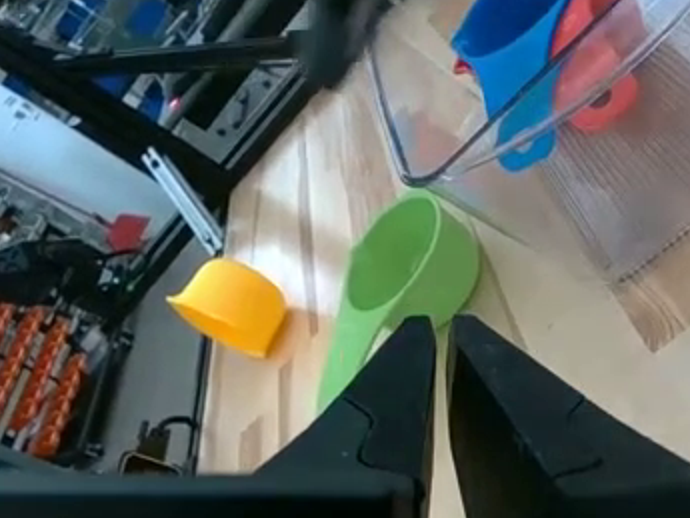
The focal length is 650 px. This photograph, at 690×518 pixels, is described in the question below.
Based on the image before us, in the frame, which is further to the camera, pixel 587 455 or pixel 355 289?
pixel 355 289

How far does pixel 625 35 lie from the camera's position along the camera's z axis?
176 millimetres

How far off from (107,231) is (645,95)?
4.848 m

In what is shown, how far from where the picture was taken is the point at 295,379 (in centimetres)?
43.2

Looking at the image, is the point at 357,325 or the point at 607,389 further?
the point at 357,325

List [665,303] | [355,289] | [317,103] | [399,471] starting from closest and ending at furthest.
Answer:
[399,471]
[665,303]
[355,289]
[317,103]

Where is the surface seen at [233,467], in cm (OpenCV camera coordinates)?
(-7.4, 13.8, 43.9)

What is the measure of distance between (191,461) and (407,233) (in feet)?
0.858

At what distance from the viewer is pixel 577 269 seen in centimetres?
27.0

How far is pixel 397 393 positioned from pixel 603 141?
6.56 inches

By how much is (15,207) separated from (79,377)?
1284 mm

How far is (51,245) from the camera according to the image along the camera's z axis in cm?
88.5

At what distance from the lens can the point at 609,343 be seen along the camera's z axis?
245 mm

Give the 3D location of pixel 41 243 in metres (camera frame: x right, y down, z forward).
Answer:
(-0.404, -0.022, 0.880)

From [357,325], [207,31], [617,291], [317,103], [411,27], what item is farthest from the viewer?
[207,31]

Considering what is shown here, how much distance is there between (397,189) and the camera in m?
0.454

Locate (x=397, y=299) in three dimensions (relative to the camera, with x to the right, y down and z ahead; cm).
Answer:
(2.5, 1.9, 30.7)

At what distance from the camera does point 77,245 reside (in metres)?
0.911

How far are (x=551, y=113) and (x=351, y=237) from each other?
291mm

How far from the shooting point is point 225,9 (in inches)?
44.58

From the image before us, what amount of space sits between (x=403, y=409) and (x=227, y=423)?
43.3cm

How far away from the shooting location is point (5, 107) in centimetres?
433.3

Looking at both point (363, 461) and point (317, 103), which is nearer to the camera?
point (363, 461)
